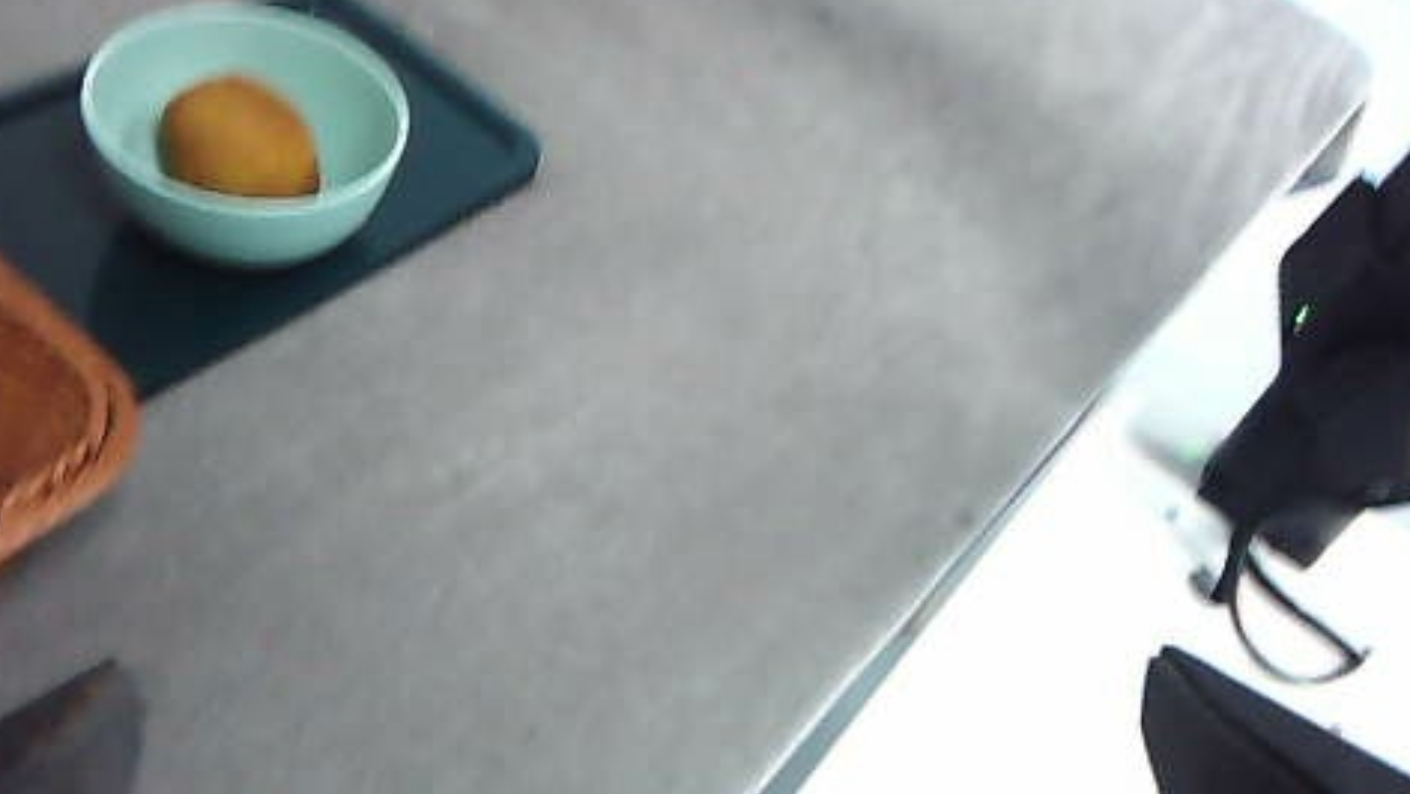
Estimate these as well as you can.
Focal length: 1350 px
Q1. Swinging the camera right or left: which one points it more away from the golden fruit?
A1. right

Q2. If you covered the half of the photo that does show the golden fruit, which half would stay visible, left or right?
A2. right

